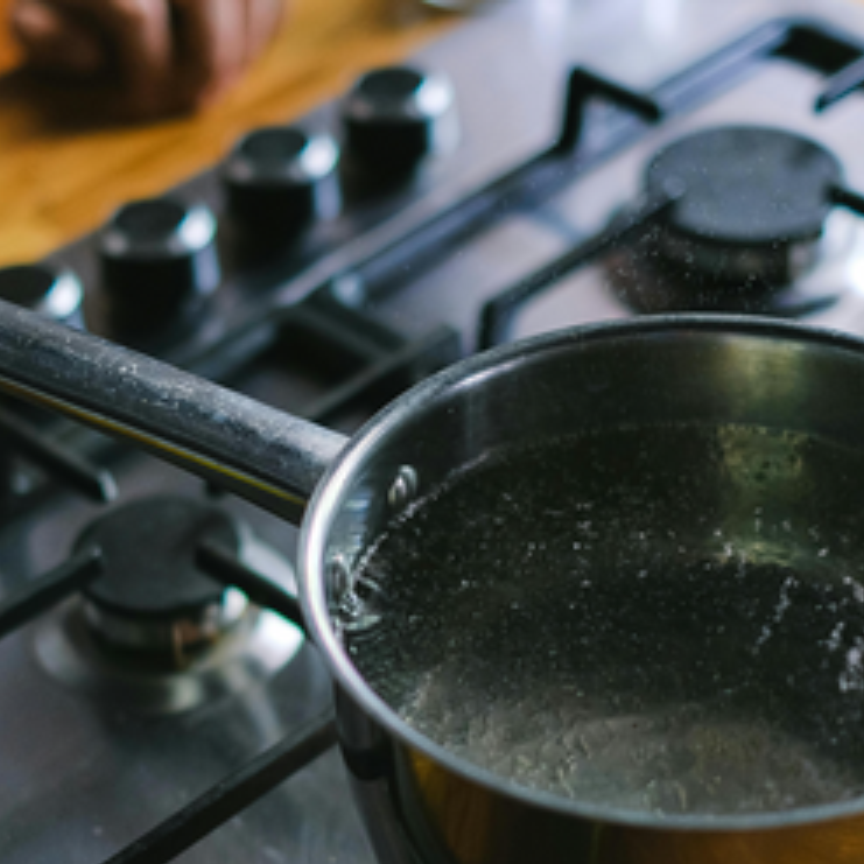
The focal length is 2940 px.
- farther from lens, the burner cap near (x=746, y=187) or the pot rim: the burner cap
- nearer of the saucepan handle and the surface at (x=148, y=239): the saucepan handle
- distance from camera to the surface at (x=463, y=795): 55 cm
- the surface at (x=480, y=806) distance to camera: 55 cm
